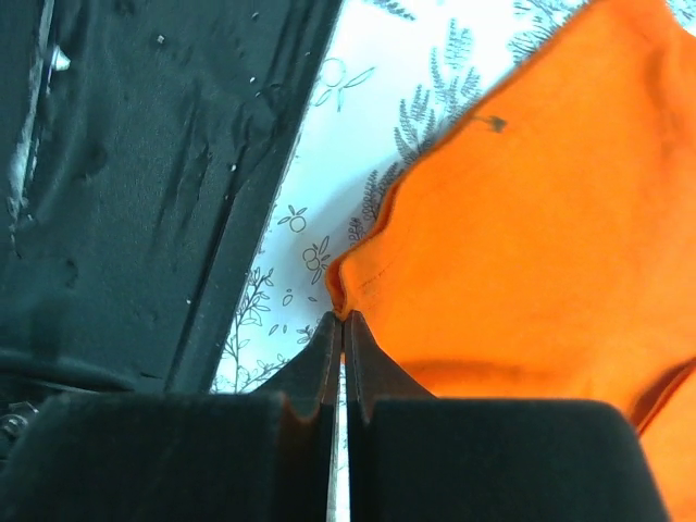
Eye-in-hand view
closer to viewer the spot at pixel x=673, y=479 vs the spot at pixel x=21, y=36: The spot at pixel x=21, y=36.
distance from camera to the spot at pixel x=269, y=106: 14.2 centimetres.
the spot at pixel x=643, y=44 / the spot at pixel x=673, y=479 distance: 23.2 centimetres.
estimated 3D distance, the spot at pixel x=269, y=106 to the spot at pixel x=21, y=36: 7.1 centimetres.
